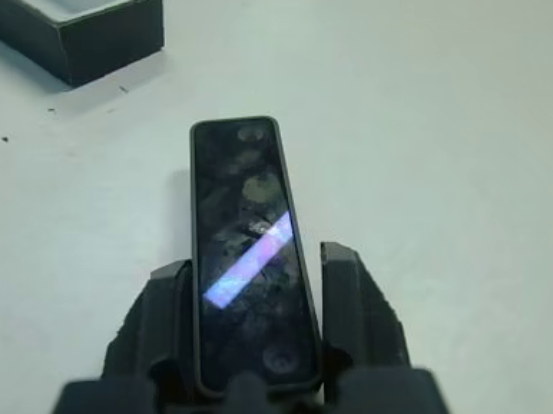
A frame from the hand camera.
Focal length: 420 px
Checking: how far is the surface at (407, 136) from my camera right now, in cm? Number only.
17.7
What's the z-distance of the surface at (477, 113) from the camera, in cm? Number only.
19.6
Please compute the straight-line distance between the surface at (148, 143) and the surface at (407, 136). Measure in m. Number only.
0.100
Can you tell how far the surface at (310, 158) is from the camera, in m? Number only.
0.161
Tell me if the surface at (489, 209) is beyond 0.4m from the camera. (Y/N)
N
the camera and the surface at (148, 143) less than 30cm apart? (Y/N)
Y
